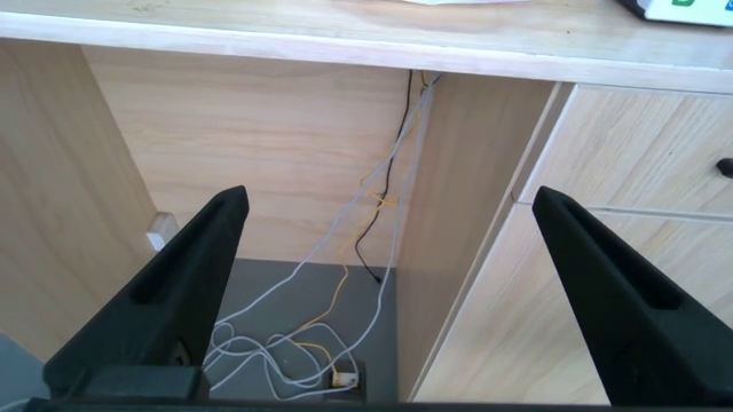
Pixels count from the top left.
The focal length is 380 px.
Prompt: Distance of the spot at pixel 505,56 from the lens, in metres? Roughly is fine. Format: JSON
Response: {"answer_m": 0.30}

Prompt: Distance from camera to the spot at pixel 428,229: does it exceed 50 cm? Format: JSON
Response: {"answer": true}

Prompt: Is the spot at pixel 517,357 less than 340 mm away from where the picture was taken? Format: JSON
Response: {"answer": false}

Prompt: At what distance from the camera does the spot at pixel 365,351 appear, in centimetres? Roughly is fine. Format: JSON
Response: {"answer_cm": 107}

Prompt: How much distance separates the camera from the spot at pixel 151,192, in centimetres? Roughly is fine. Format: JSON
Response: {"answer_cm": 106}

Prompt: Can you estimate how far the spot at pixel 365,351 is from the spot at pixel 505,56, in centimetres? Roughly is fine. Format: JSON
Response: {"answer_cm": 93}

